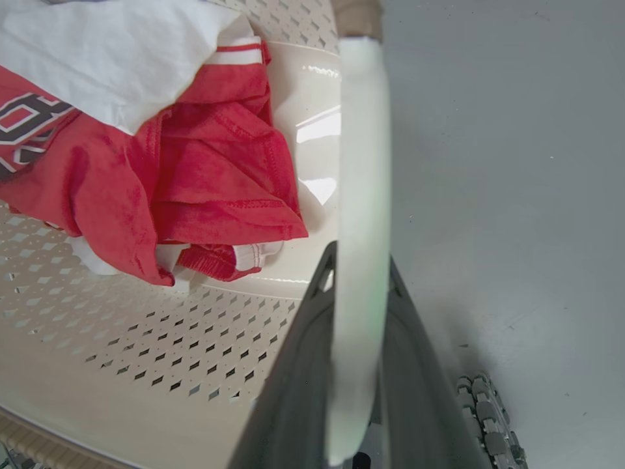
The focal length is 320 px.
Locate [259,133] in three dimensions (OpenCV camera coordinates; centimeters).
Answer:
(-3.9, -7.5, 24.1)

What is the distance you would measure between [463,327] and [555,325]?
0.420ft

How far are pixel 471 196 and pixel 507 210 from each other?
0.05 m

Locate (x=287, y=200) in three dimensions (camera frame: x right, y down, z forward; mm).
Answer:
(-19, -26, 251)

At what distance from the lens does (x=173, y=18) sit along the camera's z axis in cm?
20.5

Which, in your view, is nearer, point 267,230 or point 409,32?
point 267,230

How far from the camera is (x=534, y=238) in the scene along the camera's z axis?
1.351 feet

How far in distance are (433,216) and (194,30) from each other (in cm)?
36.5

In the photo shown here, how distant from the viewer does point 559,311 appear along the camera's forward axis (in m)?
0.42

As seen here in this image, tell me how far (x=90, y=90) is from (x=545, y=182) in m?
0.48

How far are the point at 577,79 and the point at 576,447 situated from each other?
543mm

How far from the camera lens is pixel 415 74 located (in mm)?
419

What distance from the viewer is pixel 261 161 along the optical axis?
0.25 metres

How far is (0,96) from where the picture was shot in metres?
0.20

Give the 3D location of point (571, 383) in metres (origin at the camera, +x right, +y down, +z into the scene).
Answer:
(0.383, 0.223, 0.428)

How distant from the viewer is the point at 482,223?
1.417ft

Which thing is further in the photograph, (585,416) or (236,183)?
(585,416)

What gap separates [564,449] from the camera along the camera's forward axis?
453mm

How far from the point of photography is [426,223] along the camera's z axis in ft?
1.51

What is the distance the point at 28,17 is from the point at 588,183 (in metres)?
0.56
